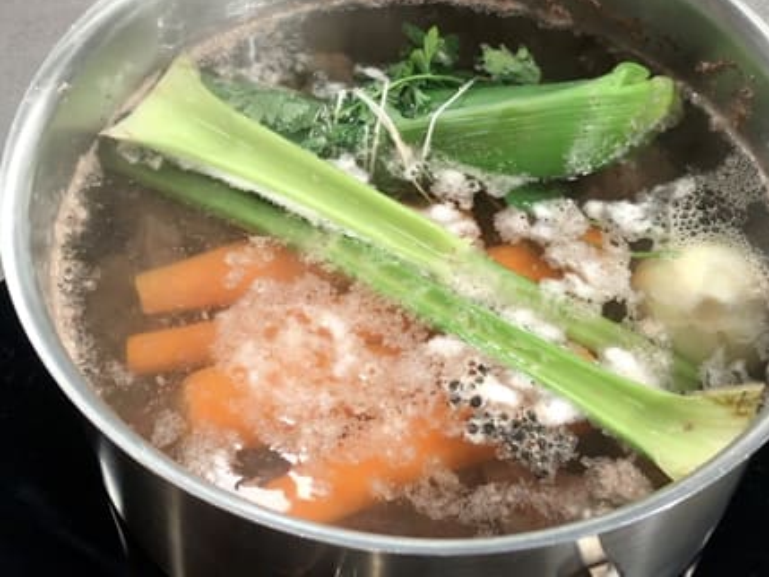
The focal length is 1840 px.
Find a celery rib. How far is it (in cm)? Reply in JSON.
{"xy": [488, 334], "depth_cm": 56.9}
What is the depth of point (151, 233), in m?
0.600
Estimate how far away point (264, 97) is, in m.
0.632
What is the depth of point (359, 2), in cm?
67.8
